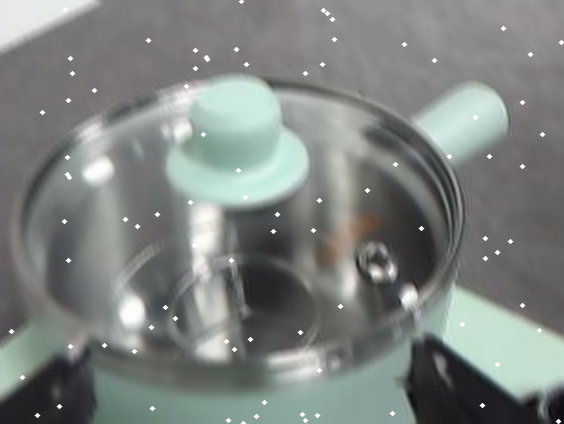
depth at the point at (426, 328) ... 10.5 inches
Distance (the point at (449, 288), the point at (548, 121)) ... 13.7 inches
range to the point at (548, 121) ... 23.1 inches
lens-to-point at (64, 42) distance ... 27.4 inches
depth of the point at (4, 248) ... 19.5 inches
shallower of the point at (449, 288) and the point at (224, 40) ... the point at (449, 288)
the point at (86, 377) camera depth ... 4.7 inches
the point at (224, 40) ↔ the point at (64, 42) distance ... 5.4 inches
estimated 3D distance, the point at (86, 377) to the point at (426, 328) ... 6.5 inches
